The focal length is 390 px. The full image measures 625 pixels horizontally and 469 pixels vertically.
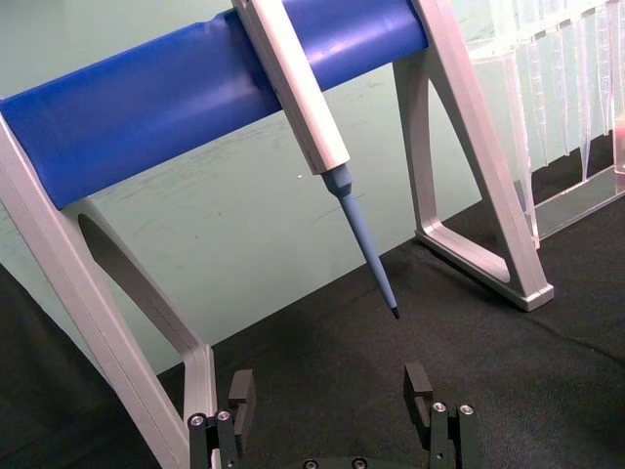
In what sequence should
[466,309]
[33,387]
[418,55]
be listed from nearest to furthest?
[418,55], [466,309], [33,387]

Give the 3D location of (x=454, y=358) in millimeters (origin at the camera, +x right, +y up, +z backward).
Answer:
(104, -96, -285)

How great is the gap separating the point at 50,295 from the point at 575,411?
0.69 metres

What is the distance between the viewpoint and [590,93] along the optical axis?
1.380 feet

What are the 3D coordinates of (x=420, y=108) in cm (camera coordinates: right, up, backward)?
(9.3, 10.5, -33.7)

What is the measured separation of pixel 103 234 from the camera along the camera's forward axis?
0.28 m

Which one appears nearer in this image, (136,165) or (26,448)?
(136,165)

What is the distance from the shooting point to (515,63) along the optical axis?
312 millimetres

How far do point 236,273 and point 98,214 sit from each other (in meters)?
0.44

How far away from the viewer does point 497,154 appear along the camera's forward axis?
0.27m

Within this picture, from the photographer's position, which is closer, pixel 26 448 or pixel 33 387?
pixel 26 448

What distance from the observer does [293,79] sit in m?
0.21

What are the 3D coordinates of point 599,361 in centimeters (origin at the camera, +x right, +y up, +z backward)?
(18.0, -8.4, -24.1)

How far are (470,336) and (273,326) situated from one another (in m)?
0.20

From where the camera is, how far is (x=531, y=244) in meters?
0.29

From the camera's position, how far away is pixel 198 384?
35.5 centimetres

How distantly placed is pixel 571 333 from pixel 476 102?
0.17 metres

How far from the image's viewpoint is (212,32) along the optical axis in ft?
0.76

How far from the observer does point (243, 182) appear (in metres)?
0.67

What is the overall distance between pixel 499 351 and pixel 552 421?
0.196ft

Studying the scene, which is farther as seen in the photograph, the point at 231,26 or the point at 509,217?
the point at 509,217

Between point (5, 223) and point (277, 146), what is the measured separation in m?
0.43

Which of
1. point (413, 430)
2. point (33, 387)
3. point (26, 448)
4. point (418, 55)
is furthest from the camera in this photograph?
point (33, 387)
